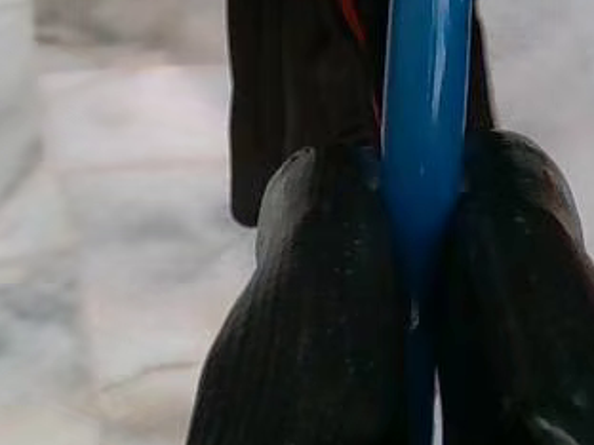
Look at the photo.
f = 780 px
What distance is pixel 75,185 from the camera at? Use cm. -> approximately 87.0 centimetres
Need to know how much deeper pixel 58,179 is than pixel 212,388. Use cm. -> approximately 80.8 centimetres
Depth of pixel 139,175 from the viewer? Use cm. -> approximately 86.7 centimetres
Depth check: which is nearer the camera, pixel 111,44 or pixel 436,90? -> pixel 436,90
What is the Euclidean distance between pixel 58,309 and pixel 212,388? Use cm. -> approximately 81.3 centimetres
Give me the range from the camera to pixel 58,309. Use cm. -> approximately 83.9 centimetres
